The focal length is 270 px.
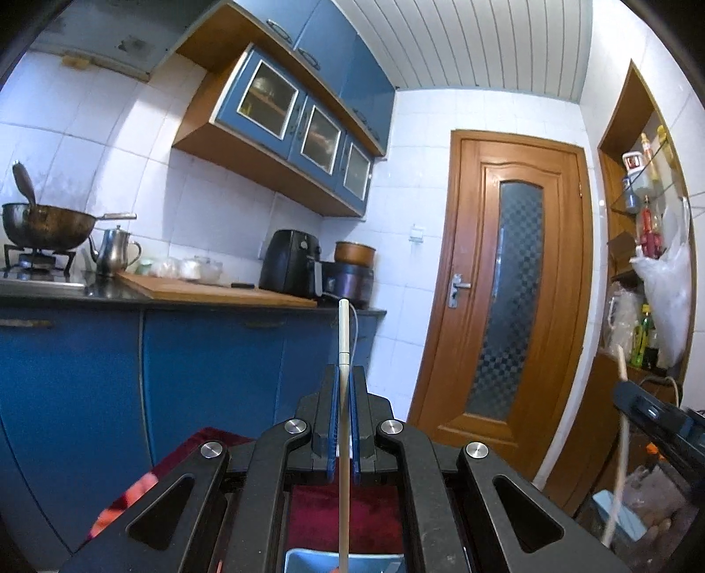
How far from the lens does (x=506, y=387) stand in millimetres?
1182

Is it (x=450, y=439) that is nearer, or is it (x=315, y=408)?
(x=315, y=408)

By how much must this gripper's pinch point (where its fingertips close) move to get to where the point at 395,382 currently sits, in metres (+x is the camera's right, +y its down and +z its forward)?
(0.270, 0.416, 1.332)

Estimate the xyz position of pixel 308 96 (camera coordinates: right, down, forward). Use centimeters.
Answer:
(-16.8, -90.4, 94.1)

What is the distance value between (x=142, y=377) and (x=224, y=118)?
2.546 ft

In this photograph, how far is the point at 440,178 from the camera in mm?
1382

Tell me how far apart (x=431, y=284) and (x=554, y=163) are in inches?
41.45

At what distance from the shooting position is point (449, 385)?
131.8cm

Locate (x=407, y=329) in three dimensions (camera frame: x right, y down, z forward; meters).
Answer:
(0.331, 0.148, 1.448)

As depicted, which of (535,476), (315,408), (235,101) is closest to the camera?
(315,408)

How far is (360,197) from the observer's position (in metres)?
1.49

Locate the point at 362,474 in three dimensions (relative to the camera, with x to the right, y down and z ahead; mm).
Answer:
(4, 49, 65)

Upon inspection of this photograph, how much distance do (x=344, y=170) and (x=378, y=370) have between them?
1106 mm

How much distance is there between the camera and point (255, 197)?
1213 mm

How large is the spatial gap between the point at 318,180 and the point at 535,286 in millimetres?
1180

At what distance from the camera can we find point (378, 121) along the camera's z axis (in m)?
1.36

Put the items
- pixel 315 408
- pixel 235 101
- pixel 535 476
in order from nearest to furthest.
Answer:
pixel 315 408, pixel 235 101, pixel 535 476

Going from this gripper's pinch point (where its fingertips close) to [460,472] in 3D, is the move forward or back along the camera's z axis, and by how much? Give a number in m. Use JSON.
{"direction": "back", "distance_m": 0.068}

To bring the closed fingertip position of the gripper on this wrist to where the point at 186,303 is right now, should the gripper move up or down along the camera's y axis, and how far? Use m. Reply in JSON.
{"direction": "up", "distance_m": 0.031}

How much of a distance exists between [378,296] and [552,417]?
1.20m

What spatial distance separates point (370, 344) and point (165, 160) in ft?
4.41

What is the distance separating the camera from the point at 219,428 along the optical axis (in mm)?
640

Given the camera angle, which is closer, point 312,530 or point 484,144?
point 312,530

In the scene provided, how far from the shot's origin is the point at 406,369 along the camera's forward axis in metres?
1.44

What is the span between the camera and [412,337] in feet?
4.71

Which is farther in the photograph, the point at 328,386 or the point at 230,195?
the point at 230,195

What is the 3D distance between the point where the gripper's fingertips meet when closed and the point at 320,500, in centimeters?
27.0
